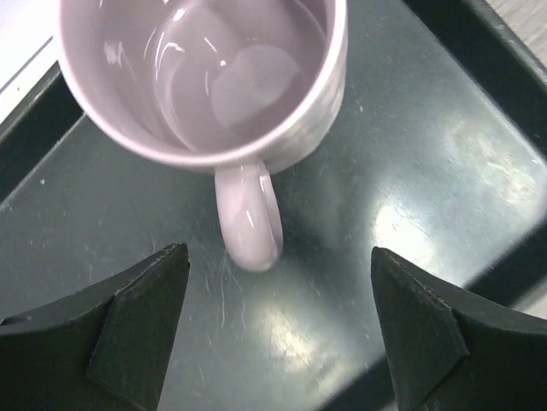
estimated 3D distance, point x=479, y=290 to point x=189, y=344: 0.163 m
point x=169, y=341 camera distance: 0.129 m
range to point x=479, y=290: 0.189 m
